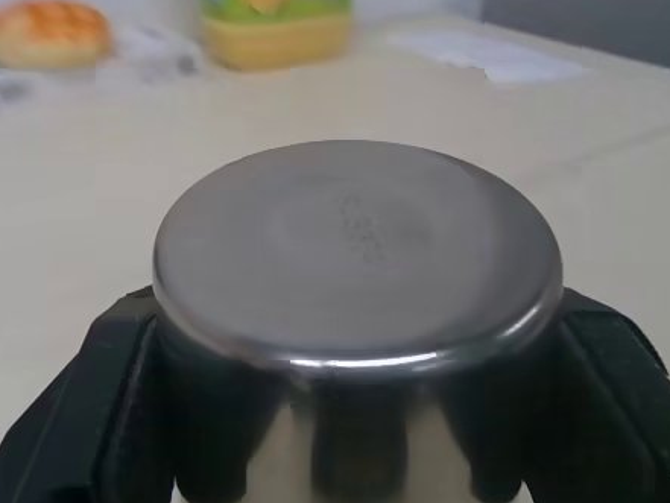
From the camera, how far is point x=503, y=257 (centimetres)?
Approximately 7.4 centimetres
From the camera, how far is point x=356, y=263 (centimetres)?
Approximately 7.3 centimetres
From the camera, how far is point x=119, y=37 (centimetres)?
Approximately 51.3 centimetres
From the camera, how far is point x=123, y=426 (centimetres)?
Approximately 6.0 centimetres
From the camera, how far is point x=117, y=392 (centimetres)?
Approximately 6.3 centimetres
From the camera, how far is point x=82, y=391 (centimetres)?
Approximately 6.3 centimetres
